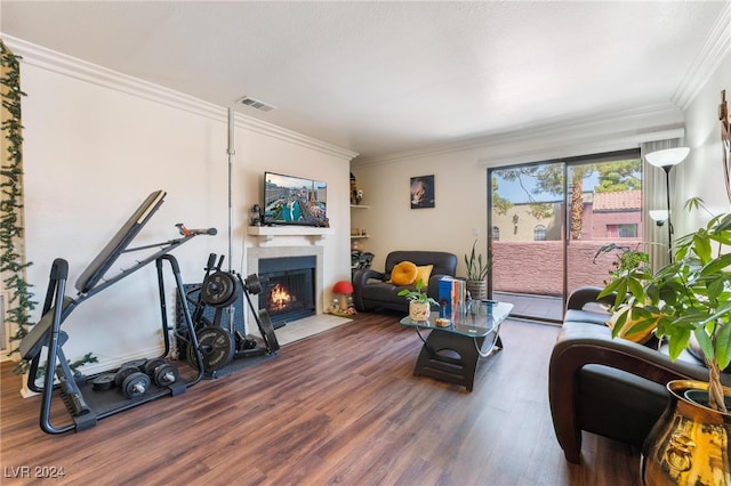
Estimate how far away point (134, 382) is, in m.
2.207
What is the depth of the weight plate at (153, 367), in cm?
239.3
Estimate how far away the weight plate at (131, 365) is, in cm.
247.1
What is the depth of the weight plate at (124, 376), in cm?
229.3
